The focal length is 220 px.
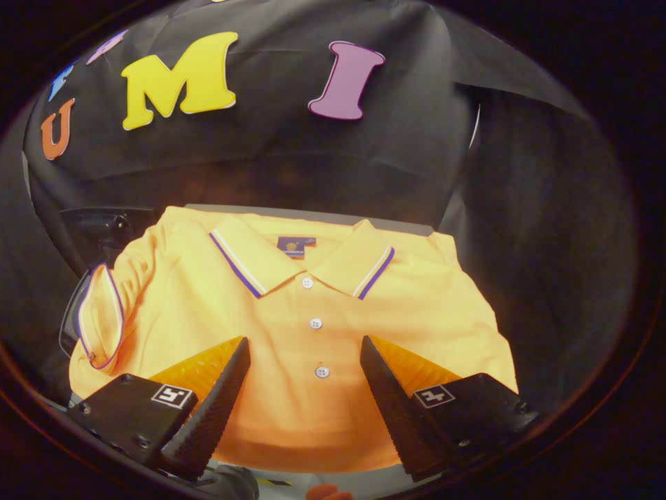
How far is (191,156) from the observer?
18.90 inches

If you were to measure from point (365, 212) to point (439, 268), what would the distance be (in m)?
0.492

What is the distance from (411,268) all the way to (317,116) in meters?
0.487

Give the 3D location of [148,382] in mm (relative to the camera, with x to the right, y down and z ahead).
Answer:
(-77, 67, 52)

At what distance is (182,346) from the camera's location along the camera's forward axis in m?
0.116

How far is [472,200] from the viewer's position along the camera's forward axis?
500 millimetres

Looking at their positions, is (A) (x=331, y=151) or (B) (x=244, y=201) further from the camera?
(B) (x=244, y=201)

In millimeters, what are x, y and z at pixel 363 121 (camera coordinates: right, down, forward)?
(87, -363, 464)

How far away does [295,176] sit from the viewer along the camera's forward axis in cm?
58.7

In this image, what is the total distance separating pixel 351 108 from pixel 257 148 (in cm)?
27.2

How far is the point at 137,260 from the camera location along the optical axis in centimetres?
15.1

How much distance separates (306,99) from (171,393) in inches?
23.92

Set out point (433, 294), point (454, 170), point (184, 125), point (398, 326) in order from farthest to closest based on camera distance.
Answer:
point (454, 170) > point (184, 125) > point (433, 294) > point (398, 326)

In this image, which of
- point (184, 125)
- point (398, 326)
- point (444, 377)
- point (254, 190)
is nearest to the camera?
point (444, 377)

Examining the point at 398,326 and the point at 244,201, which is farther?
the point at 244,201

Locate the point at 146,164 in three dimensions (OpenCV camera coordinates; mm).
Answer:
(-557, -309, 449)

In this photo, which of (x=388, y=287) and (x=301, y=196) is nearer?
(x=388, y=287)

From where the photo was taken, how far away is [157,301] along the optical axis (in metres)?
0.140

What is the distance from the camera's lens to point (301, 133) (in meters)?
0.491

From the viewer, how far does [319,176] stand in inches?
23.15

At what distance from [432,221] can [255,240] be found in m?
0.614

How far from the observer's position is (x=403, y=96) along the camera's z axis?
39.7 centimetres

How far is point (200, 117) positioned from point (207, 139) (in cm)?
7.9
